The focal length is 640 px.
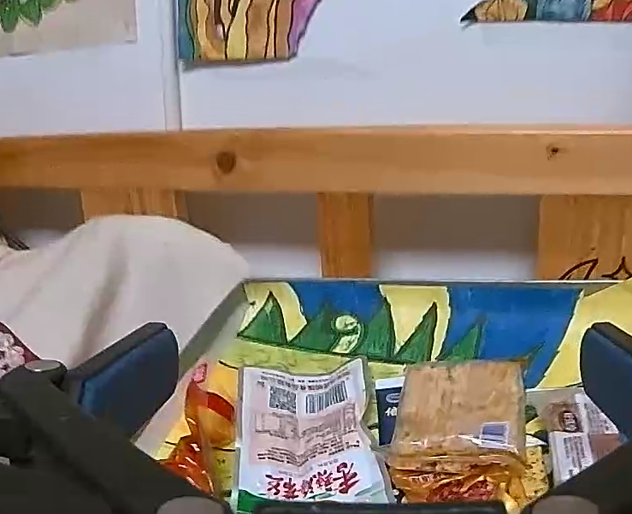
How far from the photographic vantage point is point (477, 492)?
32.1cm

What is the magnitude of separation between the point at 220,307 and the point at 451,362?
19.6 cm

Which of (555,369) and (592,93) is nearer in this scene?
(555,369)

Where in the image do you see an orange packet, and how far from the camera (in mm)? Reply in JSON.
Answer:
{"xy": [202, 433], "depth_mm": 388}

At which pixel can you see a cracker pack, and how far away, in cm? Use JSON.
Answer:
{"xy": [458, 416], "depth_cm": 35.7}

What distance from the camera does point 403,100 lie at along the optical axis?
1.880ft

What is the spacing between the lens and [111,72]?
2.163 ft

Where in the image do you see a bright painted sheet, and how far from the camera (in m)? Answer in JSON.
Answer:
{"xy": [458, 313], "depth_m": 0.468}

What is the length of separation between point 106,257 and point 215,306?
0.363 feet

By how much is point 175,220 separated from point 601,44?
0.418 meters

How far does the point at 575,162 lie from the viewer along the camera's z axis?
47.3 cm

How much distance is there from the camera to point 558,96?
20.75 inches

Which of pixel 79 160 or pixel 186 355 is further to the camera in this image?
pixel 79 160

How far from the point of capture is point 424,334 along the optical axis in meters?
0.470

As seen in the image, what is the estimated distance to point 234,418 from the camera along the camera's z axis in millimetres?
414

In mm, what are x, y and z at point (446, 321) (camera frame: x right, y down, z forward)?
(96, 49, 469)

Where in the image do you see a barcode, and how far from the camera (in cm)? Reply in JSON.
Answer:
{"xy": [329, 399], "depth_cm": 43.2}

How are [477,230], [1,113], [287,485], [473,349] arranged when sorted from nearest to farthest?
[287,485] < [473,349] < [477,230] < [1,113]

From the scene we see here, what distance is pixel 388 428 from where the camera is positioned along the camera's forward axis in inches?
15.43

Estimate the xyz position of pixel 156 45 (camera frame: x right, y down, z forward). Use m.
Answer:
(-0.172, -0.217, 0.633)

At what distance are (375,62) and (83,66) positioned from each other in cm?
33.8
